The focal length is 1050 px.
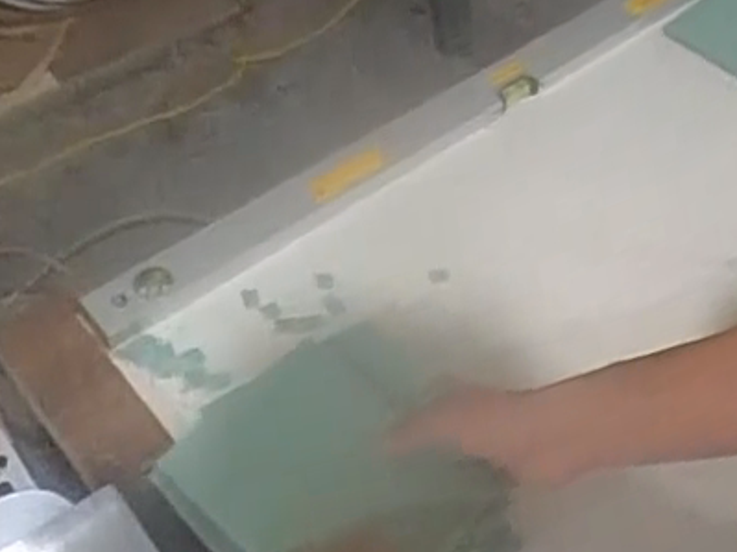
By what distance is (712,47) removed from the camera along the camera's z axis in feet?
4.002

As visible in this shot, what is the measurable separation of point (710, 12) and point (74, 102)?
140.6 cm

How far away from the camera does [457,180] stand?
106.6cm

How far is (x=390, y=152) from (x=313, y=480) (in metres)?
0.424

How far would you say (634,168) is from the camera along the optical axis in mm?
1088

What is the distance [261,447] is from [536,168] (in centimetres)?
47.6

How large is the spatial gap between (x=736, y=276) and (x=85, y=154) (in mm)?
1626

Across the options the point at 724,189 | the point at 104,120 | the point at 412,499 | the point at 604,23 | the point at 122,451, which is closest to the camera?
the point at 412,499

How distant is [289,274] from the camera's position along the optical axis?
0.980 metres

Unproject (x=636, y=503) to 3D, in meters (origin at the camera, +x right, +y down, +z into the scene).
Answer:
(0.208, 0.176, 0.819)

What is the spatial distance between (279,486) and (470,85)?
1.828ft

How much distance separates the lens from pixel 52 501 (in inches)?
31.04

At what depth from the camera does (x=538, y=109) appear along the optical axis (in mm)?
1136

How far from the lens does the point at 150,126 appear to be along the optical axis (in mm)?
2347

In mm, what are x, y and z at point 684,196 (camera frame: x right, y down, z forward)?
(325, -82, 1069)

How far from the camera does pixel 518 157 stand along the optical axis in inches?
43.13

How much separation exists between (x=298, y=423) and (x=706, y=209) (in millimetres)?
514

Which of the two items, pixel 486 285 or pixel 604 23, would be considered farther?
pixel 604 23

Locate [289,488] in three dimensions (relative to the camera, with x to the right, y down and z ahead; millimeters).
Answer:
(-55, 147, 737)

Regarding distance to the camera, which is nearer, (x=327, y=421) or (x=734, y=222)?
(x=327, y=421)

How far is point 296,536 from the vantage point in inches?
28.63

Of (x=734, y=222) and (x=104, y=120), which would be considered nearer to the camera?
(x=734, y=222)

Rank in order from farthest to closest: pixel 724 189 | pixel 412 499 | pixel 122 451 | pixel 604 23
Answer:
pixel 604 23 > pixel 724 189 > pixel 122 451 > pixel 412 499
